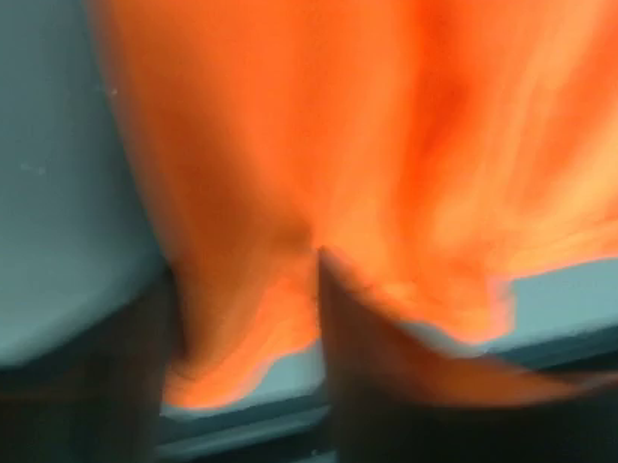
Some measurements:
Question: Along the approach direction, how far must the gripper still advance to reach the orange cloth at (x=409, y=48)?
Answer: 3.4 cm

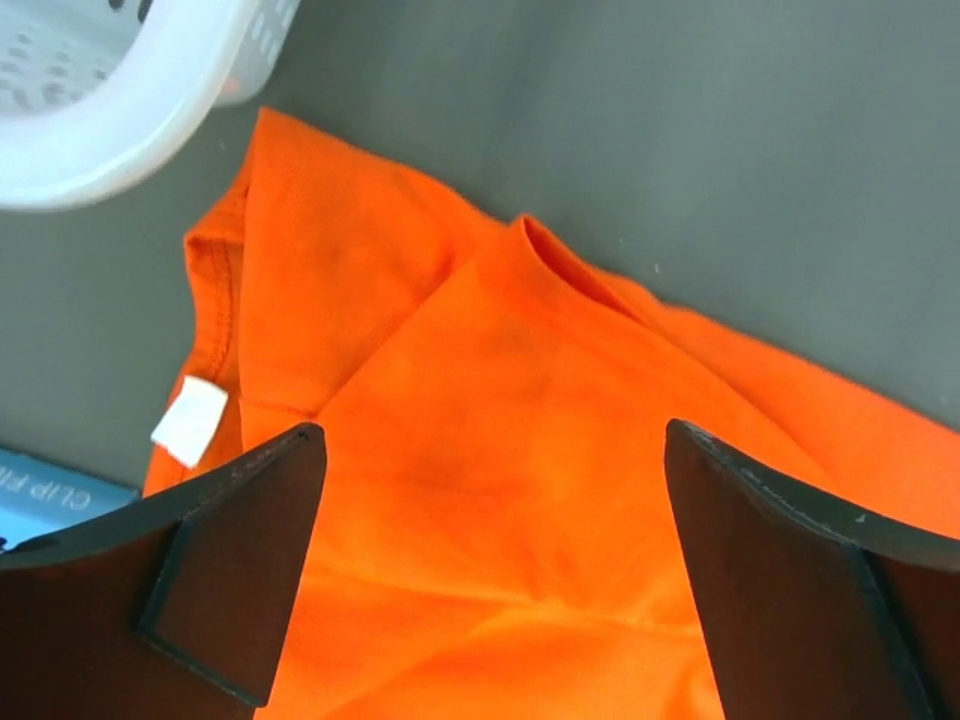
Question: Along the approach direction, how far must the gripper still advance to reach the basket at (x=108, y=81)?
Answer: 1.5 cm

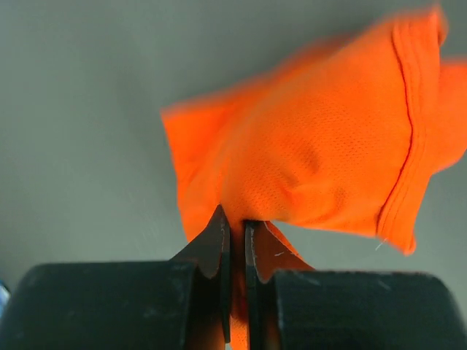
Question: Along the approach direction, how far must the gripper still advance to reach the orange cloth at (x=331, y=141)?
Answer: 1.3 cm

